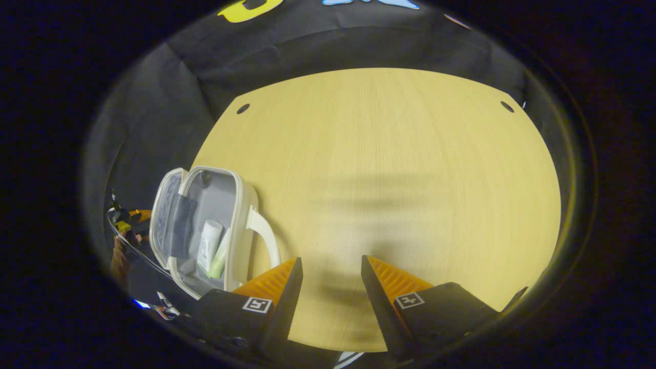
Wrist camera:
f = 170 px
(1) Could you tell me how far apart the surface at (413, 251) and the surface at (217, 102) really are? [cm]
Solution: 112.3 cm.
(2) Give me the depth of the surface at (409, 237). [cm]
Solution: 18.2 cm.
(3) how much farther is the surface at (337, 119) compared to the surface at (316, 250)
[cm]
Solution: 8.0 cm.
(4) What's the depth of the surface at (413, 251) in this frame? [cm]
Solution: 17.3 cm.
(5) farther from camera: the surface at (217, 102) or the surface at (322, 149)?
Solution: The surface at (217, 102).
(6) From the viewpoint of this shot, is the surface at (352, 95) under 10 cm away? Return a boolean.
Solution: False
